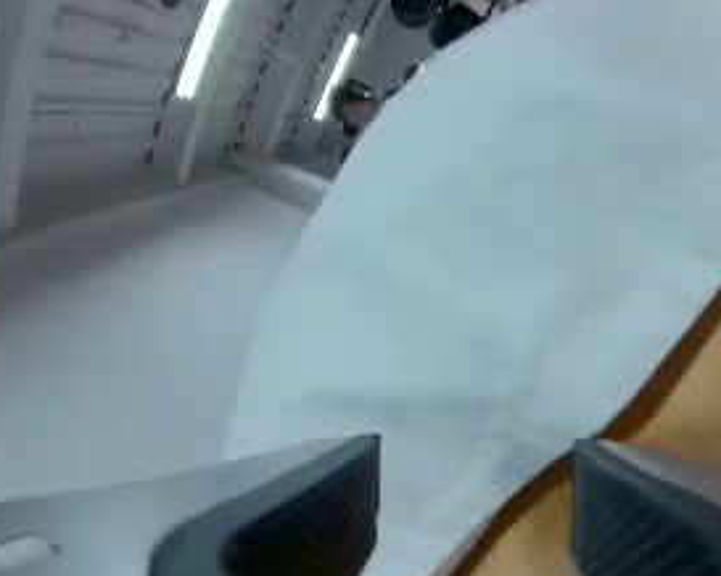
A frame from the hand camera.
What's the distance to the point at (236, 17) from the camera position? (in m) 3.28
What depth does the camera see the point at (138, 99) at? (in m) 2.78
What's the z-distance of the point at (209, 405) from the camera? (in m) 1.71
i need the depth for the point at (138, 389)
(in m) 1.63
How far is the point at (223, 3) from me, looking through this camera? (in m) 2.14
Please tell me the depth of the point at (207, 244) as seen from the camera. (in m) 2.98
